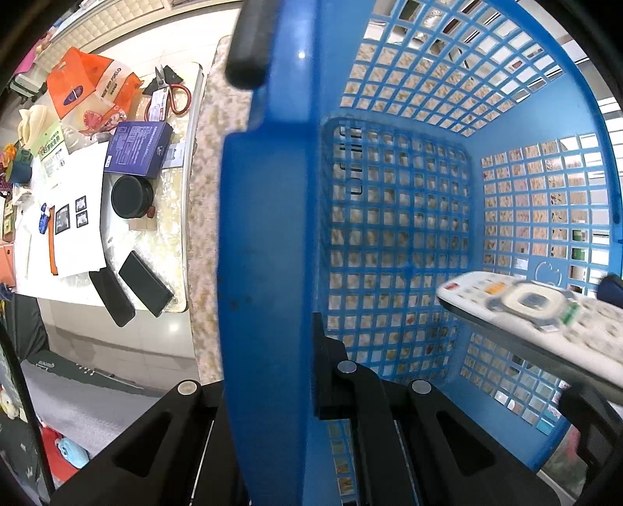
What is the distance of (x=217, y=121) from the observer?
144mm

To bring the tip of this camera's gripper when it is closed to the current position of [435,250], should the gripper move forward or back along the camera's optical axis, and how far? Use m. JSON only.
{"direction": "forward", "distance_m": 0.034}

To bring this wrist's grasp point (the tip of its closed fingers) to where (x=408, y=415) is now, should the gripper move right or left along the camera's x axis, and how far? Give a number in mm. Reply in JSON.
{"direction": "right", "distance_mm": 33}

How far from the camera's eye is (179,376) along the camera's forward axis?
947 millimetres

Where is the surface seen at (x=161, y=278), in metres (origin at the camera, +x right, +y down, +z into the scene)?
(-0.303, 0.040, 0.430)

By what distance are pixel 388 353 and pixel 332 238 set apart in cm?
10.0

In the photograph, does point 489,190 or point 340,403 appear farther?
point 489,190

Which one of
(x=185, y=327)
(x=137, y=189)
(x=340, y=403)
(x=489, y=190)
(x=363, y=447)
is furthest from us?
(x=185, y=327)

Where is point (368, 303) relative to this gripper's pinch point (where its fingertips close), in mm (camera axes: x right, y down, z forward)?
(43, -4, 32)

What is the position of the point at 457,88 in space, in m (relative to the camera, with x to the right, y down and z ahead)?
(0.091, -0.104, 0.096)

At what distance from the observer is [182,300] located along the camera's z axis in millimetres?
442

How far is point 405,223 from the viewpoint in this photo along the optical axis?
16.0cm

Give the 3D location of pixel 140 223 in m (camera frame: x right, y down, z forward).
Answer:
(-0.351, -0.076, 0.409)

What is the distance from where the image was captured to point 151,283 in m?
0.414

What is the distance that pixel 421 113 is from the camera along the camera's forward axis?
5.36 inches

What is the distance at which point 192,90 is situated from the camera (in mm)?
392

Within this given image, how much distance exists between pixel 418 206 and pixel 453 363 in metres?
0.146

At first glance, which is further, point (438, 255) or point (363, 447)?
point (438, 255)

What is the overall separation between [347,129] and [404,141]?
45 millimetres

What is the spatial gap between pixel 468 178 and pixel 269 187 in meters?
0.197

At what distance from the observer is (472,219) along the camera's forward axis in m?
0.165

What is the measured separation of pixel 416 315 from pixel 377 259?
0.186 feet

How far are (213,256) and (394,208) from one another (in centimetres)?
13.0

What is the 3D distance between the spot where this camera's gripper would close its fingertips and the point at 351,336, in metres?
0.051

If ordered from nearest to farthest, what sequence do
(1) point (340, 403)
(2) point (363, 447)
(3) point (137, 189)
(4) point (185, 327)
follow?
(2) point (363, 447), (1) point (340, 403), (3) point (137, 189), (4) point (185, 327)

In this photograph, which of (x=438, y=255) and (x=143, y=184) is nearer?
(x=438, y=255)

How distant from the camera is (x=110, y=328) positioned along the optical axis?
895 mm
